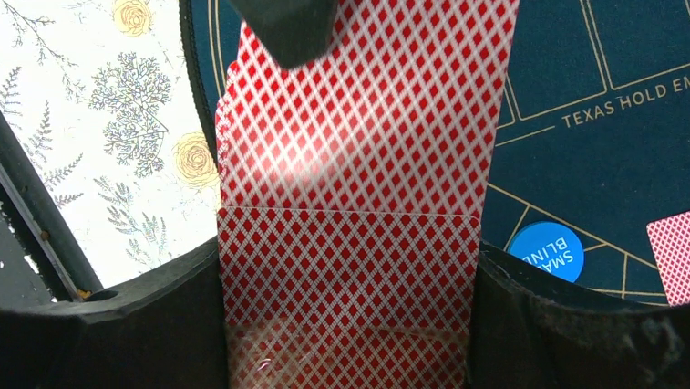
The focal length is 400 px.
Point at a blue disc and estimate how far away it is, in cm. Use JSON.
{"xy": [545, 245], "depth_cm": 26.4}
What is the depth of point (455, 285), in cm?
9.7
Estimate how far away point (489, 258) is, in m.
0.10
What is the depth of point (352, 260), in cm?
9.6
